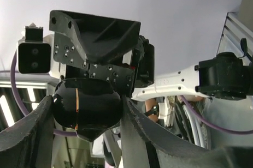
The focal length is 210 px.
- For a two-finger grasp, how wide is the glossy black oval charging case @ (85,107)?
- Probably around 0.045 m.
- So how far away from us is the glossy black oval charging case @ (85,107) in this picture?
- 0.127 m from the camera.
